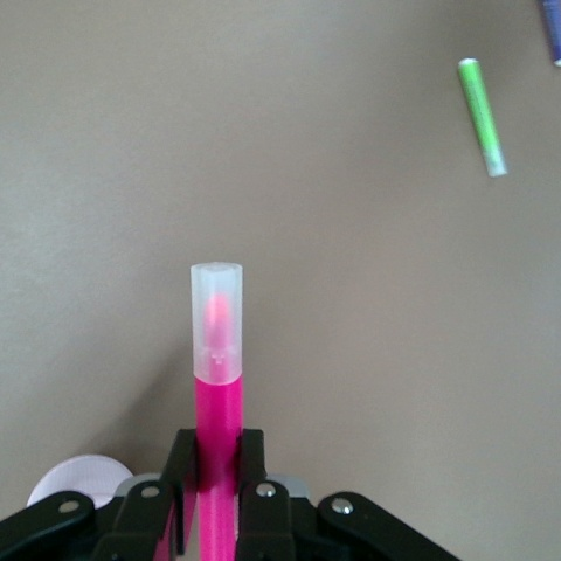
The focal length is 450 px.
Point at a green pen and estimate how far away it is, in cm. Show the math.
Location: (470, 73)
Endpoints: (466, 58), (497, 176)
Apparent span = sqrt((497 - 466)**2 + (176 - 58)**2) = 122 px
Real span ~ 13.3 cm
Distance from the camera = focal length * real span / apparent span = 450 * 13.3 / 122 = 49.1 cm
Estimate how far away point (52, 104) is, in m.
0.348
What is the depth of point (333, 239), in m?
0.429
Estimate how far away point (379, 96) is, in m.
0.458
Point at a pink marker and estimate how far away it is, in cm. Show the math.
Location: (215, 281)
Endpoints: (196, 412), (242, 411)
Apparent span = sqrt((242 - 196)**2 + (412 - 411)**2) = 46 px
Real span ~ 1.5 cm
Distance from the camera = focal length * real span / apparent span = 450 * 1.5 / 46 = 14.7 cm
